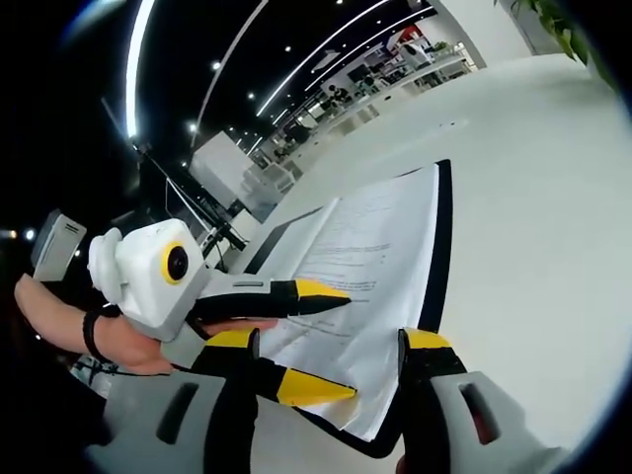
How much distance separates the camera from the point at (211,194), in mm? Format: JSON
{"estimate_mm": 4434}
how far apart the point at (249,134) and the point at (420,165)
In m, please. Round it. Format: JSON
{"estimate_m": 5.31}
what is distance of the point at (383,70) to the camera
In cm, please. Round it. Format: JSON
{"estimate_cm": 339}
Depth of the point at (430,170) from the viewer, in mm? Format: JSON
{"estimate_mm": 238}
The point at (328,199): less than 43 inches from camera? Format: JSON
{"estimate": true}
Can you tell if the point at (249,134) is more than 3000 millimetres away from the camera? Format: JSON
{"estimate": true}
